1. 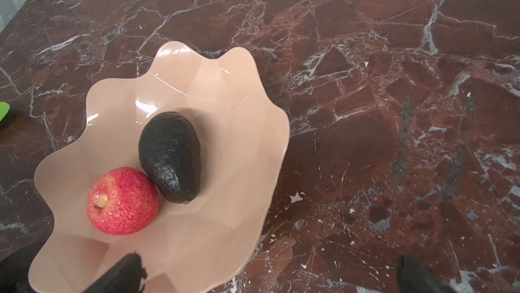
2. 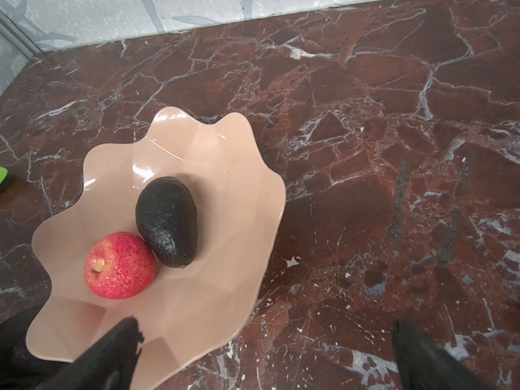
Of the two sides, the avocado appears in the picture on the left.
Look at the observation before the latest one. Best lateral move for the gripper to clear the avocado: right.
